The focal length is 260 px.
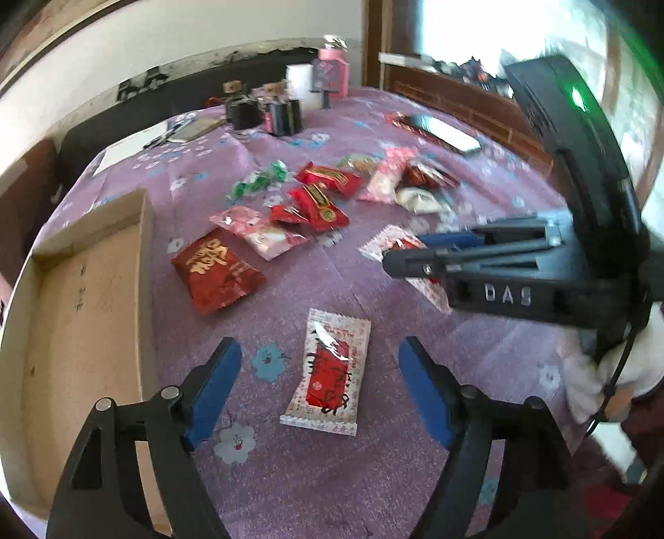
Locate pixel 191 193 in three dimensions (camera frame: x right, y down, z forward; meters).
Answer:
(-0.152, -0.093, 0.266)

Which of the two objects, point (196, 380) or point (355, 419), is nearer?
point (196, 380)

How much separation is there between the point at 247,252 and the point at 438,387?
0.169 m

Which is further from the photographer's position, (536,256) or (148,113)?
(148,113)

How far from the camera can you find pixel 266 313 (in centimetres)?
16.6

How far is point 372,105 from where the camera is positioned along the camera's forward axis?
1.594 feet

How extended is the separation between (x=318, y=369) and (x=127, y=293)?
0.170 metres

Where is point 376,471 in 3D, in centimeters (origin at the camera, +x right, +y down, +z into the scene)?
(2.9, 10.2, 10.0)

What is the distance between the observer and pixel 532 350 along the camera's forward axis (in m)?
0.134

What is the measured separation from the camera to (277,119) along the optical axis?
1.122 feet

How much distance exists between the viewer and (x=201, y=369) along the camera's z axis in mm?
83

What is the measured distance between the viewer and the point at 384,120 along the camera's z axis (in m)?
0.407

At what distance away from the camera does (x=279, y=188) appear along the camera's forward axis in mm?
265

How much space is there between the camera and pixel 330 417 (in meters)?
0.120

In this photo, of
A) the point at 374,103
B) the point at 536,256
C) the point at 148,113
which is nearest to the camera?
the point at 536,256

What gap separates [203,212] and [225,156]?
0.435 ft

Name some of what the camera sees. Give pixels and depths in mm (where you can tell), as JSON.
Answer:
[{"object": "white-and-red snack packet", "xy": [328, 369], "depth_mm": 132}, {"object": "dark red packet", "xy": [216, 270], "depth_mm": 170}, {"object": "purple flowered cloth", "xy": [382, 387], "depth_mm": 133}, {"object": "open cardboard box", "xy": [83, 311]}]

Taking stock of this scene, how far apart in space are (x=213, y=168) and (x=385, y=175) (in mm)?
219
